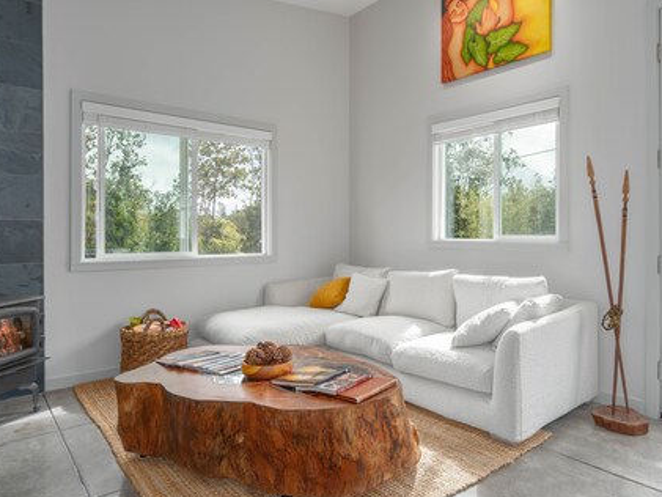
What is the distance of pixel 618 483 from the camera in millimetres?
2092

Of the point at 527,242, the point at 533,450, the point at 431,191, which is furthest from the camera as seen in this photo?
the point at 431,191

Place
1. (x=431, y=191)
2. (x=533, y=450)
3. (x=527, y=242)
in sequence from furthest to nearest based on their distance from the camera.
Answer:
(x=431, y=191) > (x=527, y=242) > (x=533, y=450)

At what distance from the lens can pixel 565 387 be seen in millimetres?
2715

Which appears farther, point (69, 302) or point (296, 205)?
point (296, 205)

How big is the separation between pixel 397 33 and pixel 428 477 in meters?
3.74

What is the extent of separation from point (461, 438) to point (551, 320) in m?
0.78

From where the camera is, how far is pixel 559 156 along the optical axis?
321 cm

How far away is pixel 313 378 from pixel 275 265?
101 inches

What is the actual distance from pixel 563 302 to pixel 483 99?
1.66 meters

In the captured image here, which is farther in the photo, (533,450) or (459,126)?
(459,126)

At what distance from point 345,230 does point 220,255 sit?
1.29 meters

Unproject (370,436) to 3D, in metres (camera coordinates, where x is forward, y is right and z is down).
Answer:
(2.10, 0.17, 0.77)

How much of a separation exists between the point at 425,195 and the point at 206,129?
76.7 inches

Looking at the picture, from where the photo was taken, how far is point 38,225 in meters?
3.87

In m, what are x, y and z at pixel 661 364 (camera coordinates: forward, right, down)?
(2.71, 1.89, 0.66)

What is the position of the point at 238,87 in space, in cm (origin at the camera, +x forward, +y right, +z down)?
(460, -80, -143)

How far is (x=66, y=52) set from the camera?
3934 mm

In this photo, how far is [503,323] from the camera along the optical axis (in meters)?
2.71

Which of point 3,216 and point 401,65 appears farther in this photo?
point 401,65

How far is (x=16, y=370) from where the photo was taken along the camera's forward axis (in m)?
3.28

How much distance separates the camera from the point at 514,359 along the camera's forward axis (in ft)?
7.88

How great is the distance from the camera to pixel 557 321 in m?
2.64
